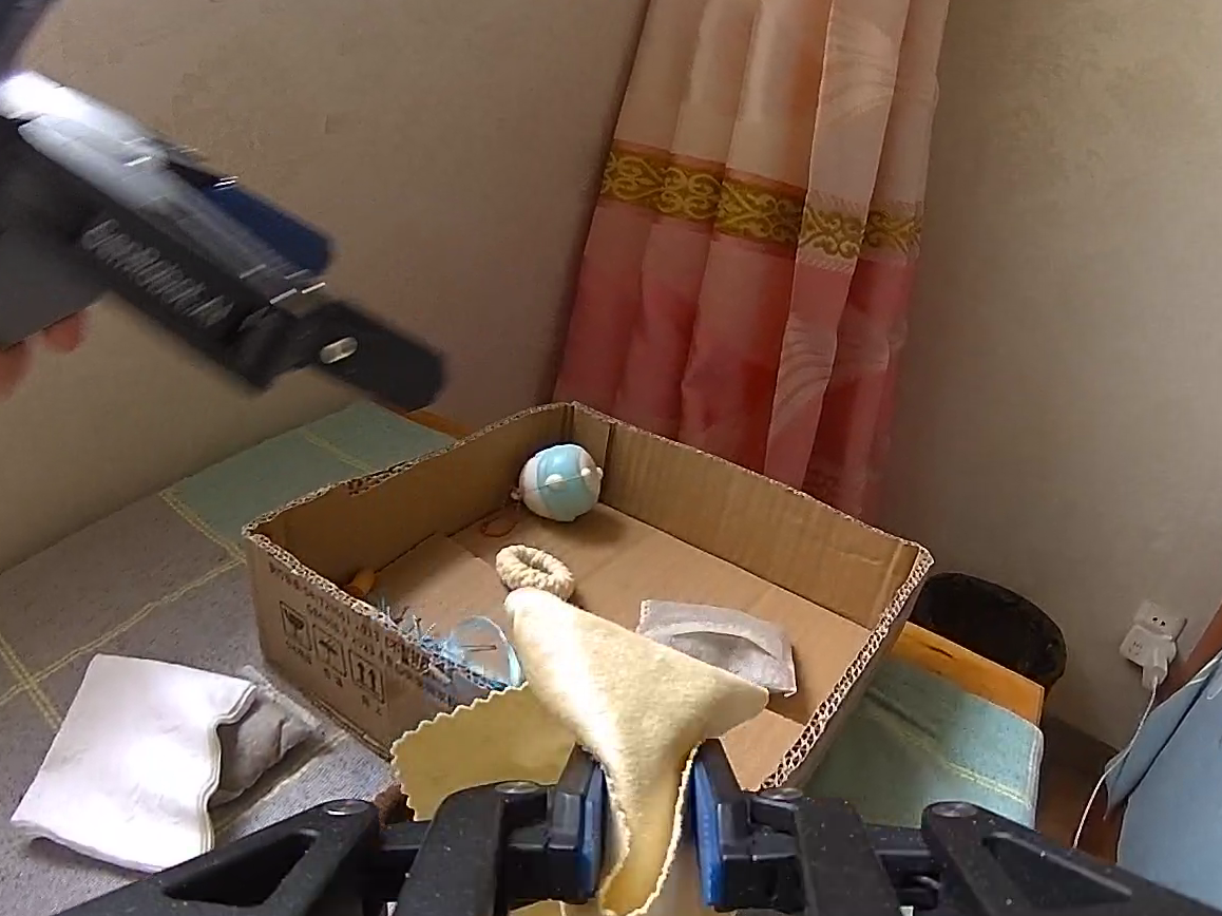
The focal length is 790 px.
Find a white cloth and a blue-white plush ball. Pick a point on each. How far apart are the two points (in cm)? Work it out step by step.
White cloth: at (128, 776), depth ~ 27.2 cm
Blue-white plush ball: at (561, 476), depth ~ 46.3 cm
Offset across the image ~ 22.2 cm
Depth offset = 46.3 - 27.2 = 19.1 cm
Distance = sqrt(offset across the image**2 + depth offset**2) = sqrt(22.2**2 + 19.1**2) = 29.3 cm
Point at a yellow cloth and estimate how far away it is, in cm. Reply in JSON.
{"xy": [609, 690], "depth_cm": 13.0}
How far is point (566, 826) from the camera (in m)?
0.098
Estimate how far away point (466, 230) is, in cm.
66.4
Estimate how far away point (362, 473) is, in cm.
52.6
